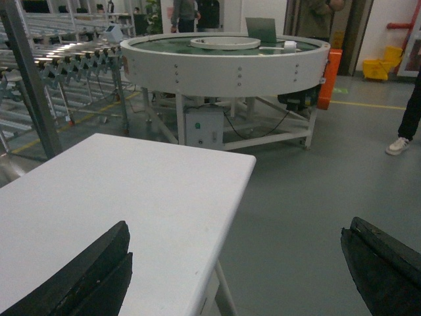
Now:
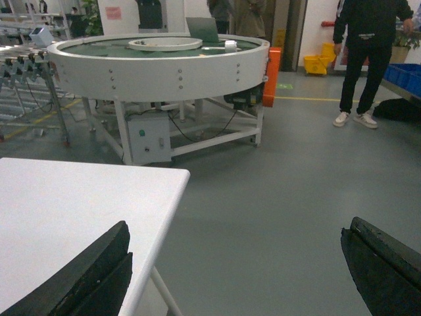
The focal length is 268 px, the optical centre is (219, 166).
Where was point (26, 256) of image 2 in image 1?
[123, 210]
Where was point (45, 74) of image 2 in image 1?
[114, 67]
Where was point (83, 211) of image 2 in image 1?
[164, 182]
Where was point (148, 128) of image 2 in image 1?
[203, 122]
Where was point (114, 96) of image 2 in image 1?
[177, 89]
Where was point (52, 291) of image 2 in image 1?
on the gripper
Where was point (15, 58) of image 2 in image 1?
[93, 53]
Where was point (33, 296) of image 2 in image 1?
on the gripper
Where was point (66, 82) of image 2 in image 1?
[134, 75]
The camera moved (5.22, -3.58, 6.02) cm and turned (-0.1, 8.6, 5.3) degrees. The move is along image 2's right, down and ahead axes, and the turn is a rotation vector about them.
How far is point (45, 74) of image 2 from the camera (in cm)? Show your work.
In image 1: (114, 67)
Lens distortion: small
Without the rotation = (114, 67) rotated by (0.1, -8.6, -5.3) degrees = (54, 72)
Shift in x = 54 − 45 = 9 px, too small to triangulate
Estimated depth ≈ 203.8 cm
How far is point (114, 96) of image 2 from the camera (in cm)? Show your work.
In image 1: (177, 89)
Lens distortion: small
Without the rotation = (177, 89) rotated by (0.1, -8.6, -5.3) degrees = (127, 92)
Shift in x = 127 − 114 = 13 px
Pixels from centre = 127 − 219 = -92 px
Depth = (focal length × move right − pixels from centre × move ahead) ÷ shift = (268 × 5.22 − (-92) × 6.02) ÷ 13 = (1398.96 − (-553.84)) ÷ 13 = 1952.8 ÷ 13 = 150.2 cm
